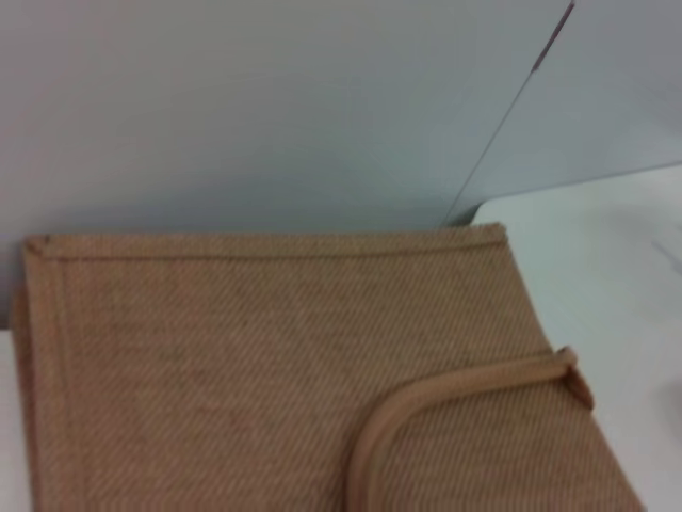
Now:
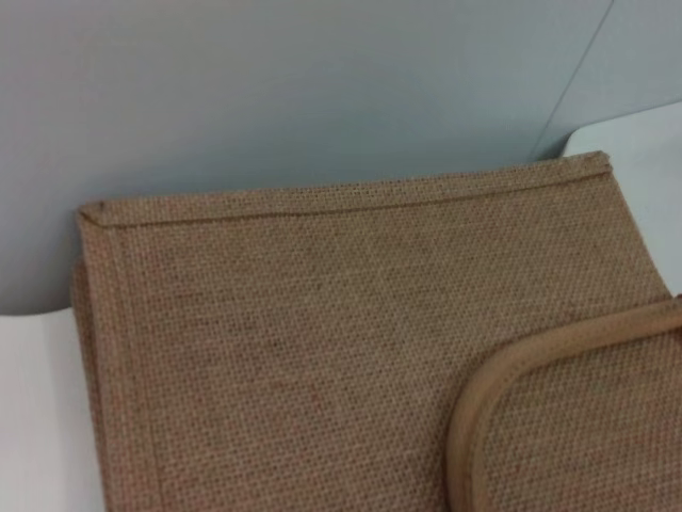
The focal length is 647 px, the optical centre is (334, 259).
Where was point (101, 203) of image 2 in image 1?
[47, 236]
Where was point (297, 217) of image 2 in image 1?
[230, 260]
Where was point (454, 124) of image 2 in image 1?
[376, 189]
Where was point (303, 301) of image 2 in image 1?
[229, 336]
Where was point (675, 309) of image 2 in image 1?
[552, 362]
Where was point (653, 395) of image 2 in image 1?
[531, 435]
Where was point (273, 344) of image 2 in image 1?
[198, 373]
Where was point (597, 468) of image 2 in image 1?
[479, 497]
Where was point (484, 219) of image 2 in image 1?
[395, 274]
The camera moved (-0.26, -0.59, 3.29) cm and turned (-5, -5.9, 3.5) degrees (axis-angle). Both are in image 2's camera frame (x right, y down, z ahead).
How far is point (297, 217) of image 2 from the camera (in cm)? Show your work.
Match in image 1: (230, 260)
Lens distortion: small
Corrected for the turn = (230, 260) rotated by (5, 5.9, -3.5) degrees = (296, 208)
Shift in y = 208 − 217 = -9 px, too small to triangulate
Depth by eye ≈ 27.4 cm
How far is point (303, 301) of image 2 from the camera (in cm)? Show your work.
Match in image 1: (229, 336)
Lens distortion: small
Corrected for the turn = (229, 336) rotated by (5, 5.9, -3.5) degrees = (300, 283)
Shift in y = 283 − 301 = -18 px
Pixels from centre = 283 − 259 = 24 px
Depth = (focal length × move down − pixels from centre × move ahead) / shift = (647 × (-0.59) − 24 × 3.29) / (-18) = (-381.73 − 78.96) / (-18) = -460.69 / (-18) = 25.6 cm
